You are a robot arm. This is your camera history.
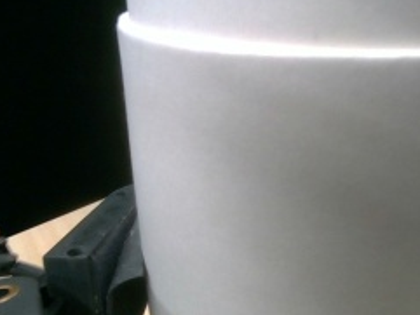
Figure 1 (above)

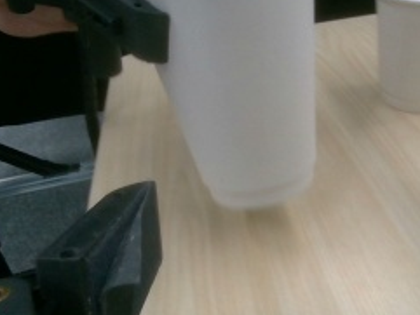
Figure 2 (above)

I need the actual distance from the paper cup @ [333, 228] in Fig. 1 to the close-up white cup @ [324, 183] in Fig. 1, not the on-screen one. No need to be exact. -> 6 millimetres
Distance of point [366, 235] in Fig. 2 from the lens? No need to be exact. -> It's 210 millimetres away.
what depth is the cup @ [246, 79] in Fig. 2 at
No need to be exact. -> 164 millimetres or so.
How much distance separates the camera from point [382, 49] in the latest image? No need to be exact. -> It's 287 millimetres away.
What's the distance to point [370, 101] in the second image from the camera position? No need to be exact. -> Depth: 317 millimetres.
